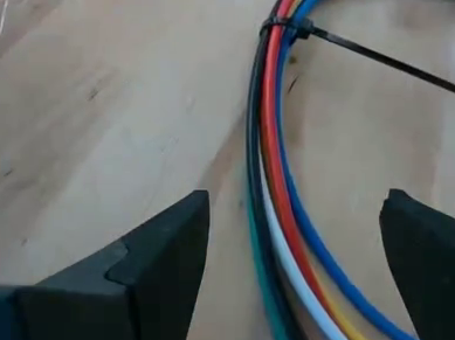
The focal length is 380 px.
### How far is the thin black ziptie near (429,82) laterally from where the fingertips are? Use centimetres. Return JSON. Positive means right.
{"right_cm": 8.7}

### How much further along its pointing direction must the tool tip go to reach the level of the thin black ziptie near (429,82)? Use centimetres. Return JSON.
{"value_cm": 11.6}

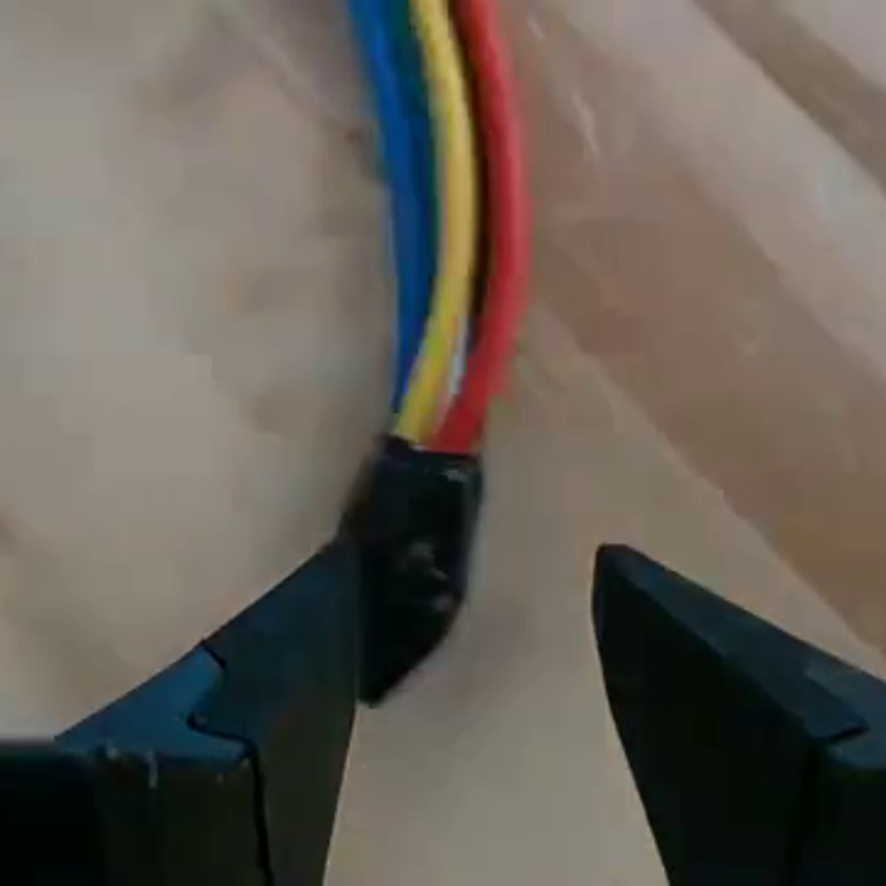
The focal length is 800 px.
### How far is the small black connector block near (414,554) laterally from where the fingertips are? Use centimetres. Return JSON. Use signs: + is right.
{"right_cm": -1.0}

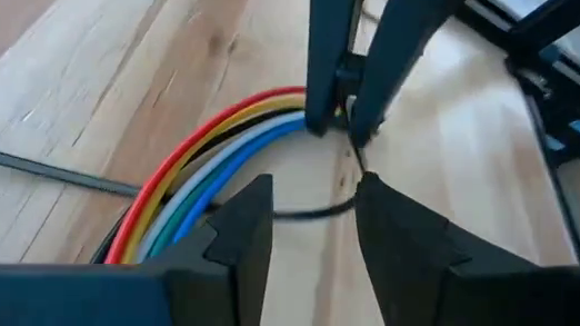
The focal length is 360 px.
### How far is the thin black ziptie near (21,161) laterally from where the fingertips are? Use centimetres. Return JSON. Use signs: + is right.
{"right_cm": -10.8}

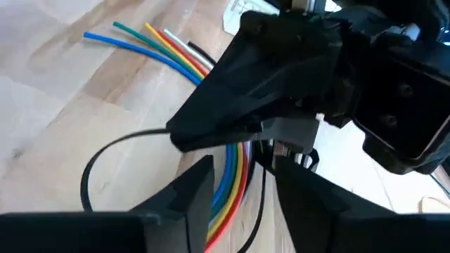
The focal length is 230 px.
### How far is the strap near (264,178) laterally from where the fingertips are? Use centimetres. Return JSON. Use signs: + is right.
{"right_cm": 2.4}

